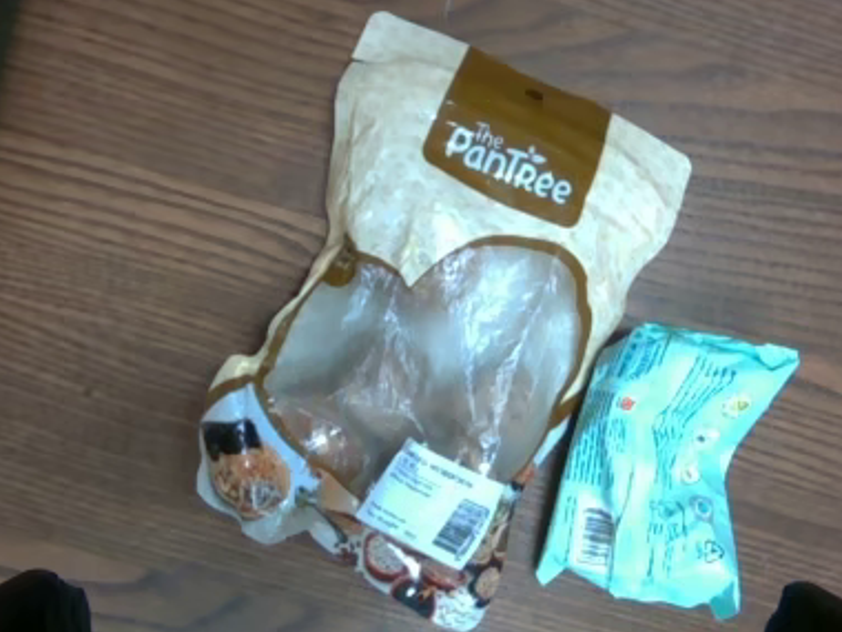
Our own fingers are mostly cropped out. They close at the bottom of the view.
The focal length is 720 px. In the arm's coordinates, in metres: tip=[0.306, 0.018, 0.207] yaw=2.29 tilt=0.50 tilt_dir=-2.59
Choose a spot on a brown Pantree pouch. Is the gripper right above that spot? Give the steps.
Brown Pantree pouch: at (382, 424)
Going straight down, the gripper lands at: (373, 464)
Offset right in the picture: about 0.003 m
Offset up in the picture: about 0.014 m
Picture right, in the arm's axes = (cos(yaw), sin(yaw)) = (cos(2.29), sin(2.29)) = (-0.659, 0.752)
Picture up, in the arm's axes = (-sin(yaw), cos(yaw)) = (-0.752, -0.659)
Move = offset right * picture right + offset up * picture up = 0.003 * (-0.659, 0.752) + 0.014 * (-0.752, -0.659) = (-0.013, -0.007) m
New position = tip + move = (0.306, 0.018) + (-0.013, -0.007) = (0.293, 0.011) m
Distance to move = sqrt((-0.013)^2 + (-0.007)^2) = 0.015 m
Lined up (within 0.02 m)? 0.015 < 0.02, so yes
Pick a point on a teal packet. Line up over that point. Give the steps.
Teal packet: at (688, 382)
Going straight down, the gripper lands at: (373, 464)
Offset right in the picture: about 0.124 m
Offset up in the picture: about 0.032 m
Picture right, in the arm's axes = (cos(yaw), sin(yaw)) = (cos(2.29), sin(2.29)) = (-0.659, 0.752)
Picture up, in the arm's axes = (-sin(yaw), cos(yaw)) = (-0.752, -0.659)
Move = offset right * picture right + offset up * picture up = 0.124 * (-0.659, 0.752) + 0.032 * (-0.752, -0.659) = (-0.106, 0.072) m
New position = tip + move = (0.306, 0.018) + (-0.106, 0.072) = (0.200, 0.090) m
Distance to move = sqrt((-0.106)^2 + 0.072^2) = 0.128 m
Lined up before the move (within 0.02 m)? 0.128 >= 0.02, so no
